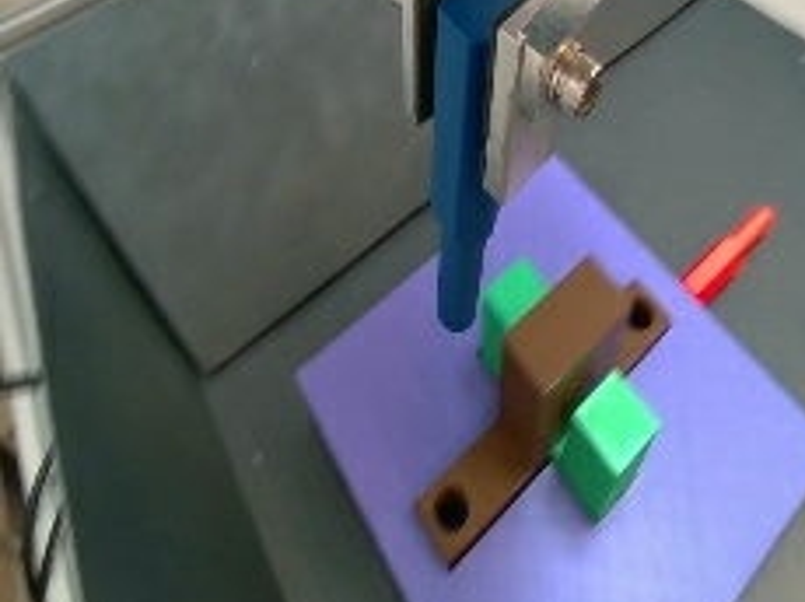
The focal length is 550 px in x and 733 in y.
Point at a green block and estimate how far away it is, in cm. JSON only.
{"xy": [603, 446], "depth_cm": 26.1}
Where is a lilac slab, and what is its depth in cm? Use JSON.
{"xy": [547, 593], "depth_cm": 28.1}
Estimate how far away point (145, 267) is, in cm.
38.8
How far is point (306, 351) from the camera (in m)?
0.42
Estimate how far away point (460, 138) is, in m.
0.14
